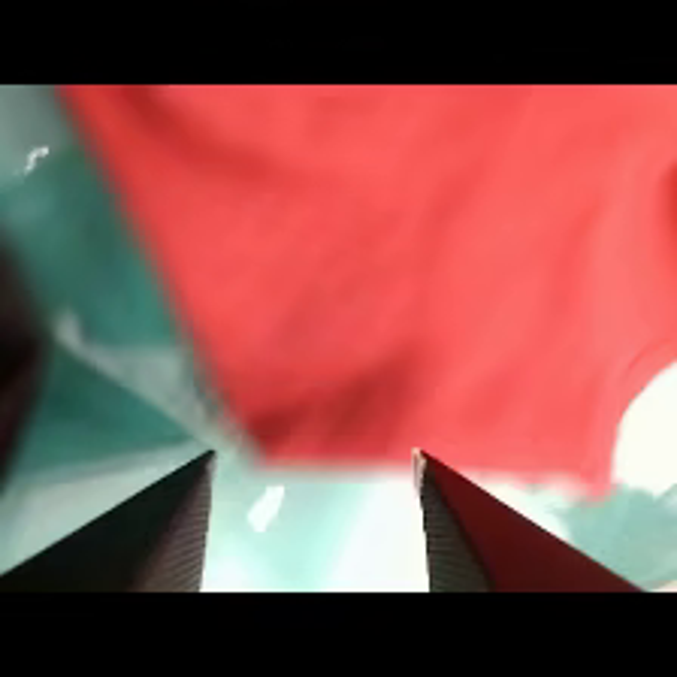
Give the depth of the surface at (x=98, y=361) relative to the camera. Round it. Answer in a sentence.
That's 14 cm.

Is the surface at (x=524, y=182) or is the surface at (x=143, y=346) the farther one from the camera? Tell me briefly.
Looks like the surface at (x=524, y=182).

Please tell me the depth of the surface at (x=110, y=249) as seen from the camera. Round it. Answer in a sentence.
The camera is 13 cm from the surface at (x=110, y=249).

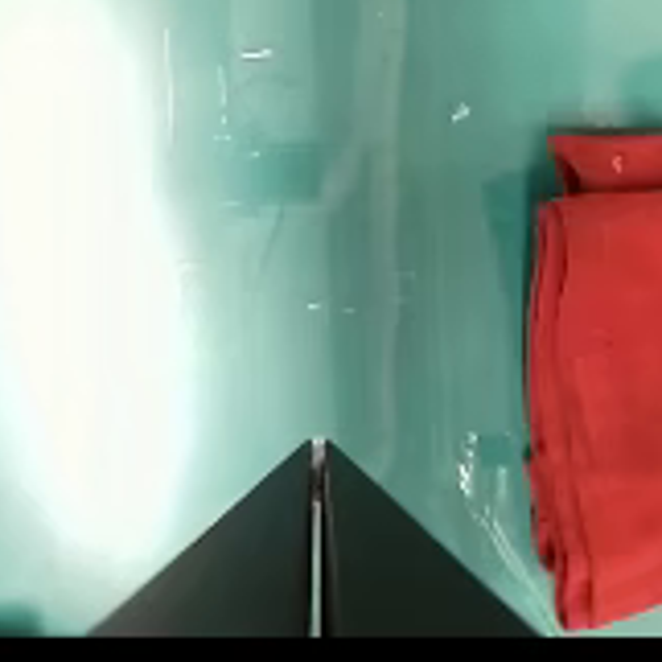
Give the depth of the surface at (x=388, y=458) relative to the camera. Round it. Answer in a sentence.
That's 38 cm.

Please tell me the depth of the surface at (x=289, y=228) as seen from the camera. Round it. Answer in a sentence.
The camera is 35 cm from the surface at (x=289, y=228).

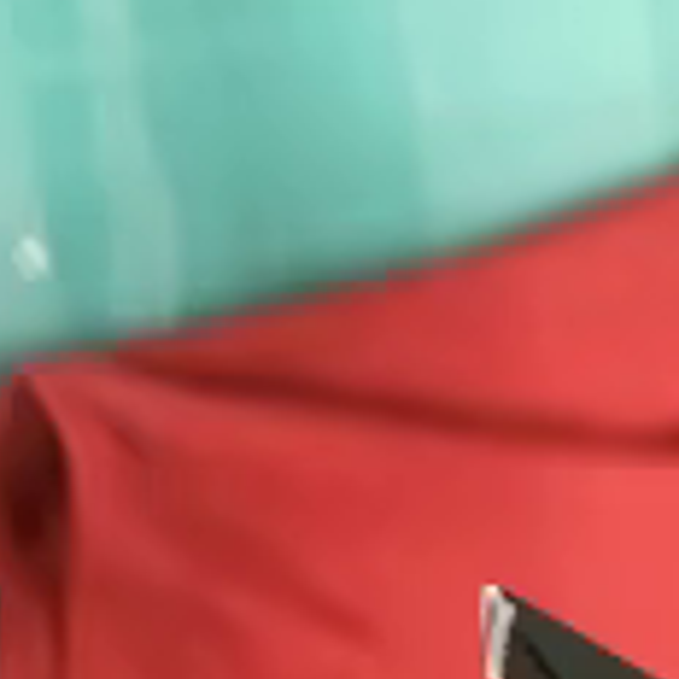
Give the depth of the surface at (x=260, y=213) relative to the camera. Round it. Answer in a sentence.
That's 29 cm.

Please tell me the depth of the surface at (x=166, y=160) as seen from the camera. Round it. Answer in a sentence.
The camera is 28 cm from the surface at (x=166, y=160).

